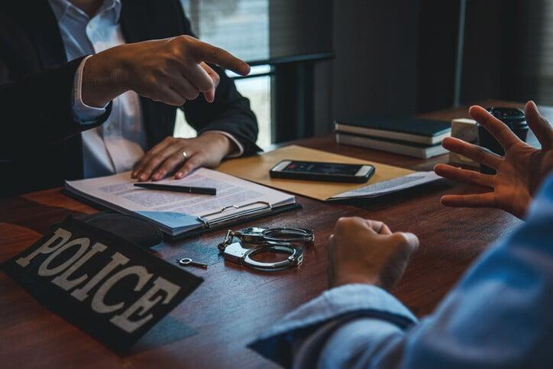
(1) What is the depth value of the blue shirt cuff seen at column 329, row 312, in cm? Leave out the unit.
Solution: 86
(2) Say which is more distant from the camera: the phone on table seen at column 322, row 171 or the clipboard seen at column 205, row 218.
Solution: phone on table
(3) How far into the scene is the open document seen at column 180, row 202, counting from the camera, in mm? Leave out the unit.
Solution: 1238
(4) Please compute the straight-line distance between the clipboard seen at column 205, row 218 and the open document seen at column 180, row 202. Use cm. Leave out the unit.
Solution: 8
